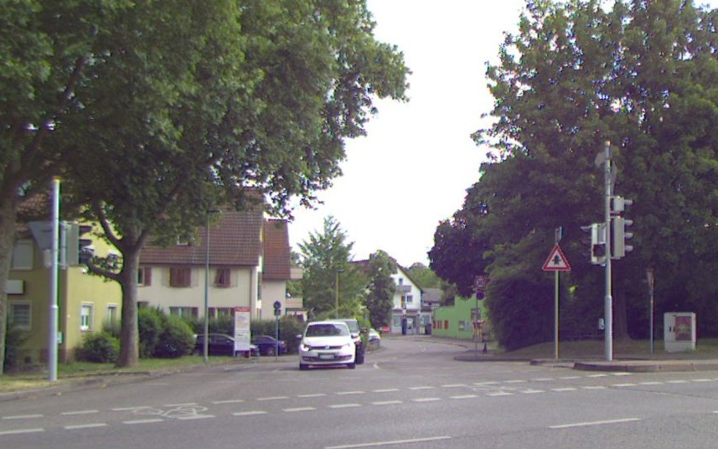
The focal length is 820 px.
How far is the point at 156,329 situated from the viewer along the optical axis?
160ft

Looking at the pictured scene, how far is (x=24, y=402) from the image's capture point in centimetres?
1263

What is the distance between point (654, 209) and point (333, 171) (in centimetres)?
1224

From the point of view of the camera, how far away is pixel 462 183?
63.4 meters

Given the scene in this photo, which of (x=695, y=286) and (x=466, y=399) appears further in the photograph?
(x=695, y=286)

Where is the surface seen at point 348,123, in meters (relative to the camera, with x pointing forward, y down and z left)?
(28.90, -3.32, 0.26)

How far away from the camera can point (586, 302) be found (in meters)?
54.2

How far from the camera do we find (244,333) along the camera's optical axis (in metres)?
48.9

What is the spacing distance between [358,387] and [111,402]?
12.3 ft

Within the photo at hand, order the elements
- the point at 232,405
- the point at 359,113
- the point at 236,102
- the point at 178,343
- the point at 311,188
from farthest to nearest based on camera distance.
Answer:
the point at 178,343
the point at 311,188
the point at 359,113
the point at 236,102
the point at 232,405

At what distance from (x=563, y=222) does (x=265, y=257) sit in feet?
166

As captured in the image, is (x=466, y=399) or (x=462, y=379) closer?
(x=466, y=399)

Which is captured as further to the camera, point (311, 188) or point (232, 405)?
point (311, 188)

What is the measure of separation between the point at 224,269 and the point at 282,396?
170ft

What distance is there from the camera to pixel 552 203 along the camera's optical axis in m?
32.1

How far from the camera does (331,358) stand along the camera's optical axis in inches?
946

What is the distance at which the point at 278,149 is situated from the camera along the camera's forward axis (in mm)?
24683

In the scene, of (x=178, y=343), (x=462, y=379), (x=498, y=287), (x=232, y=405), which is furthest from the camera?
(x=178, y=343)

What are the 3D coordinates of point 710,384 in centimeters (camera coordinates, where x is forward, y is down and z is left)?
(1348, 261, -604)

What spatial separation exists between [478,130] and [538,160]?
231 inches

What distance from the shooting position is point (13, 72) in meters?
17.4

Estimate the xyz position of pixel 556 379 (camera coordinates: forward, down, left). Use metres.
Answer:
(14.27, 2.66, -3.53)

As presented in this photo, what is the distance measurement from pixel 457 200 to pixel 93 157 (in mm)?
36955
